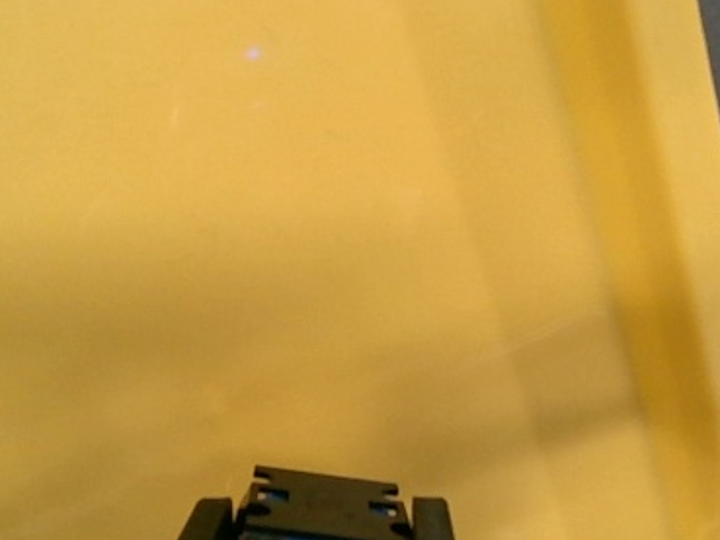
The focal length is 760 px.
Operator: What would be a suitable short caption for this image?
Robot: Black gripper over a yellow surface
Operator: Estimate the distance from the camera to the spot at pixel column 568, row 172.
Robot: 193 mm
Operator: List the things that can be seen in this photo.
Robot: A black gripper and a yellow surface with a darker band, plus a bit of dark grey in the top right corner.
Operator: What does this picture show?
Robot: A black gripper at the bottom edge is seen over a mostly empty, smooth yellow surface with a darker yellow band along the right.
